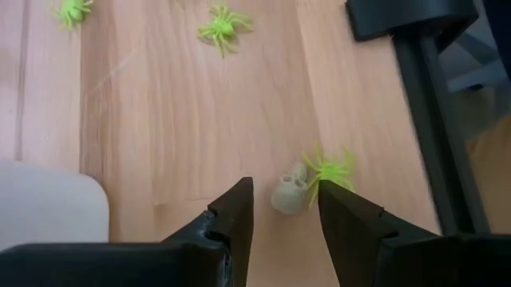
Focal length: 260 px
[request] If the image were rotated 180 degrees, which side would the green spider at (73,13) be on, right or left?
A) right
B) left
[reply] A
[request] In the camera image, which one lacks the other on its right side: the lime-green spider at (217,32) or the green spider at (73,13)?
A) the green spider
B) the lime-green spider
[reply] B
